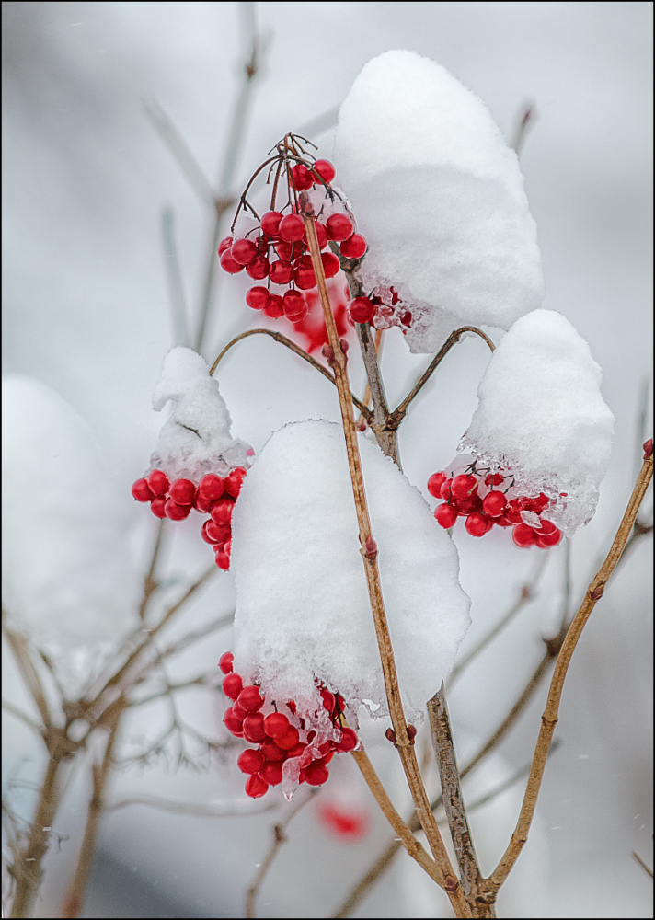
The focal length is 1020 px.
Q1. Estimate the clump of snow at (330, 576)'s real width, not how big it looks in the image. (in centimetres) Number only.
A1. 8.6

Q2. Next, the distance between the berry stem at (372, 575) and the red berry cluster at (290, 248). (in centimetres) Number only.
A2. 13.5

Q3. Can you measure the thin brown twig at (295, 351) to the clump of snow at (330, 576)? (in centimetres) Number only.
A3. 9.0

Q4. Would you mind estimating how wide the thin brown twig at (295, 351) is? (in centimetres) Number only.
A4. 0.3

